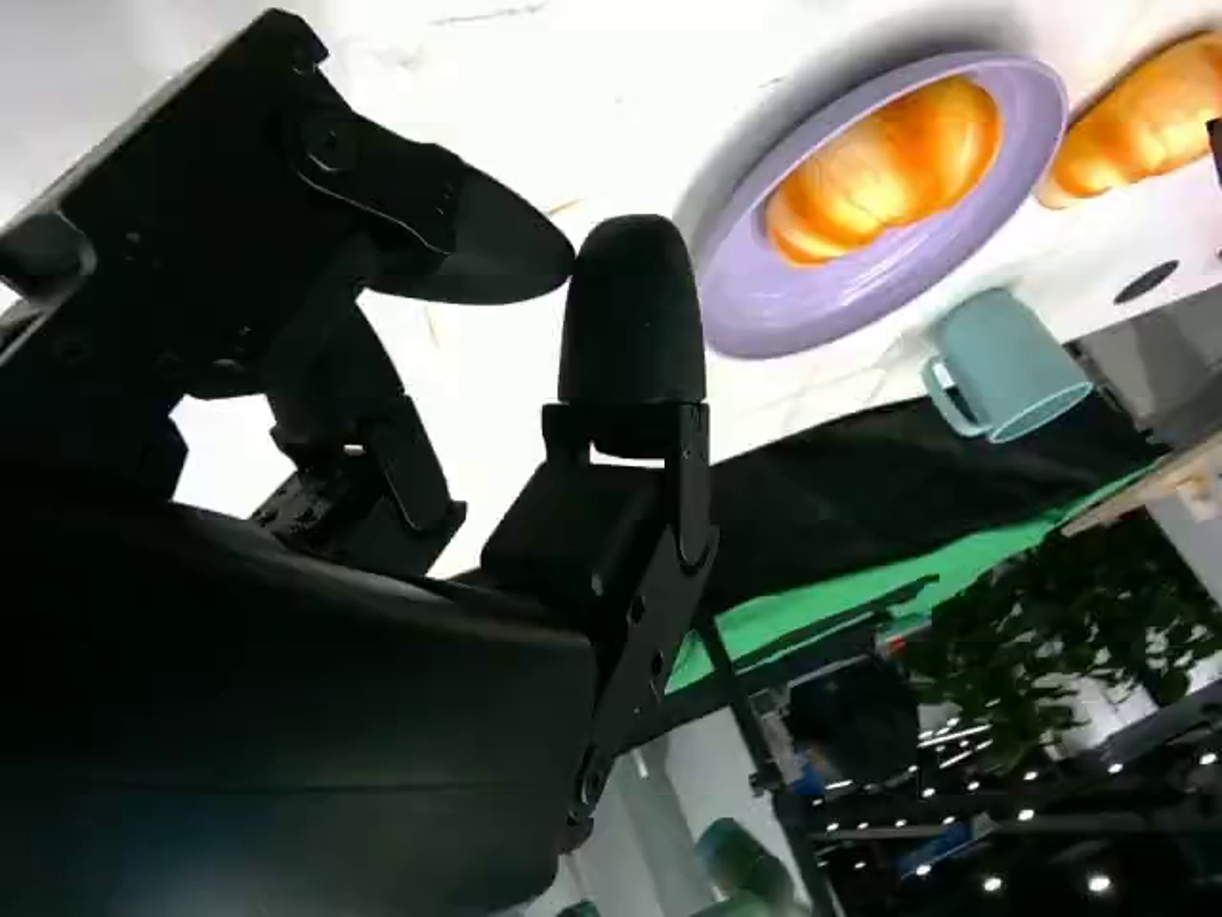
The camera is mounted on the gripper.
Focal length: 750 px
**Do you know how wide the teal mug seen at (1016, 377) is? Round it.**
It measures about 9 centimeters.

**Can you see whether the lilac plate or the teal mug seen at (1016, 377) is farther from the camera?**
The teal mug is deeper.

